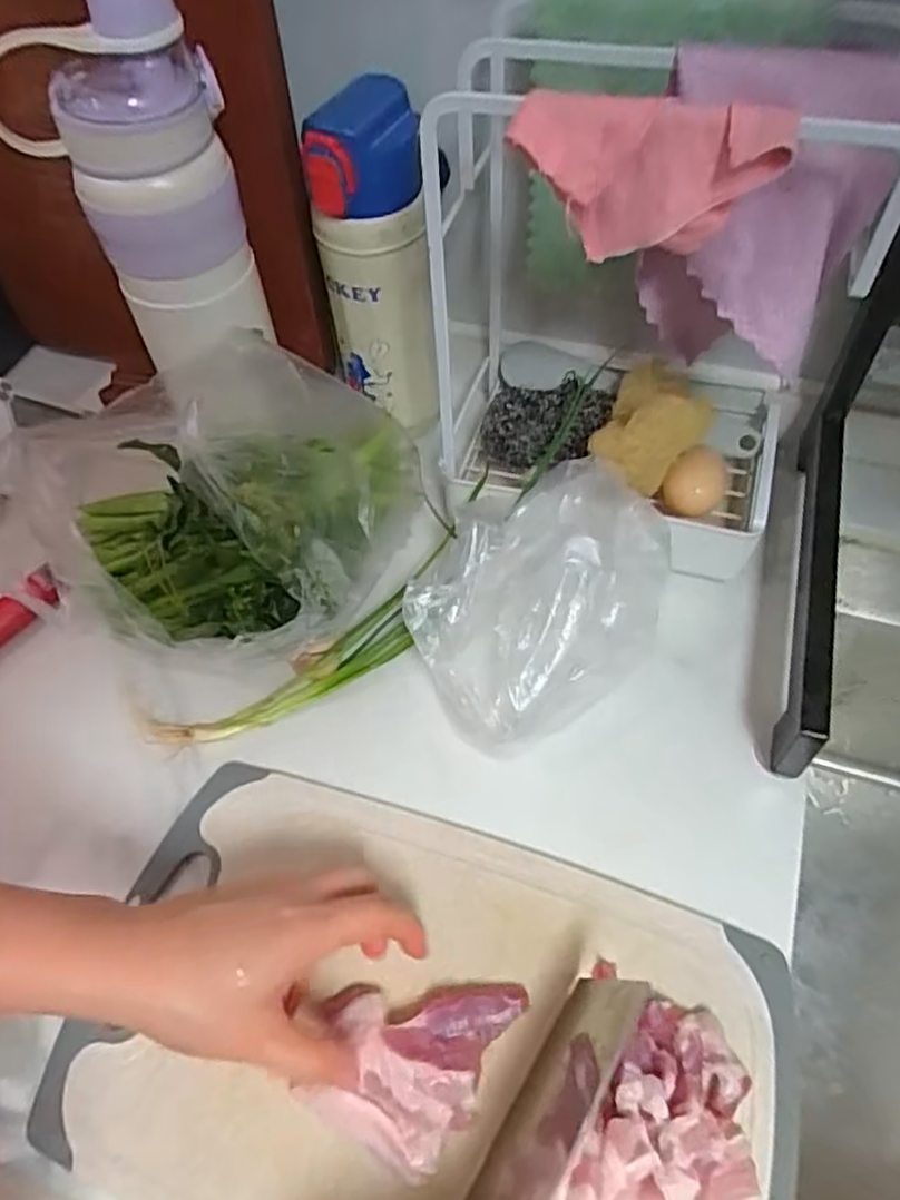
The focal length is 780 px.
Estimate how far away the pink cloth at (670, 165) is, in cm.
34.2
